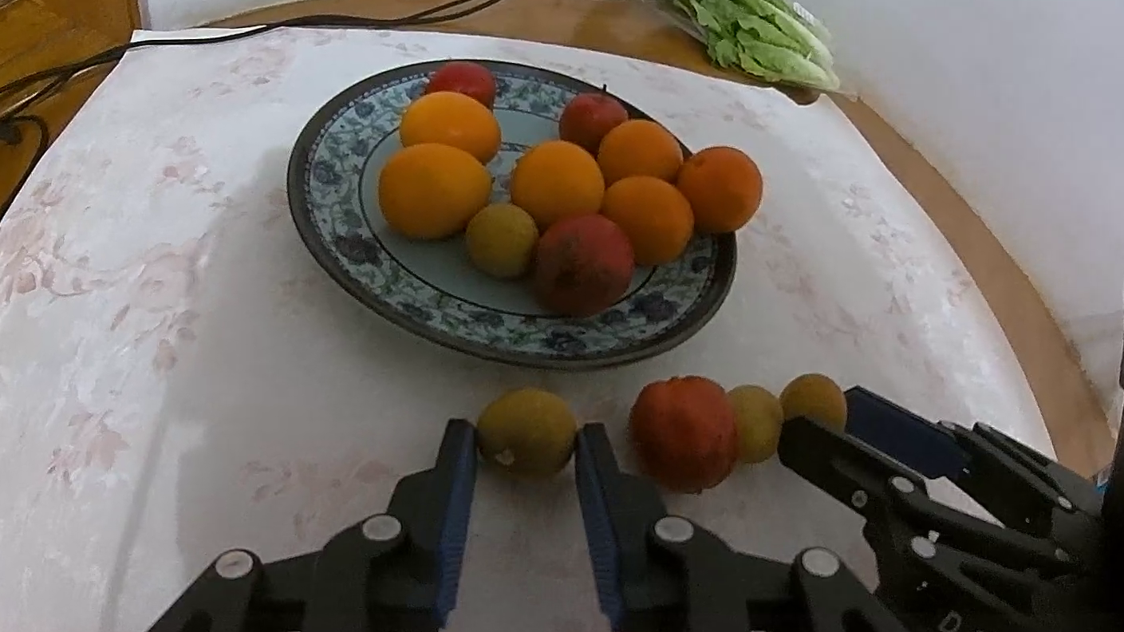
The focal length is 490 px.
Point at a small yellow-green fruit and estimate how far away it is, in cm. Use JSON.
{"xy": [760, 418], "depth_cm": 13.1}
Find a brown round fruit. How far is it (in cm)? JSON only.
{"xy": [591, 116], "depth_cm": 19.6}
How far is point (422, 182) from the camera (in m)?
0.147
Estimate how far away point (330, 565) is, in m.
0.066
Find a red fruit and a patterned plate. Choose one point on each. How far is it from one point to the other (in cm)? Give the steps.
Red fruit: at (582, 252), depth ≈ 14.0 cm
Patterned plate: at (427, 288), depth ≈ 15.1 cm
Difference in the image plane ≈ 4.8 cm
Depth difference = 15.1 − 14.0 = 1.1 cm
Straight-line distance = √(difference in the image plane² + depth difference²) = √(4.8² + 1.1²) = 4.9 cm
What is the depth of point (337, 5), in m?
0.311
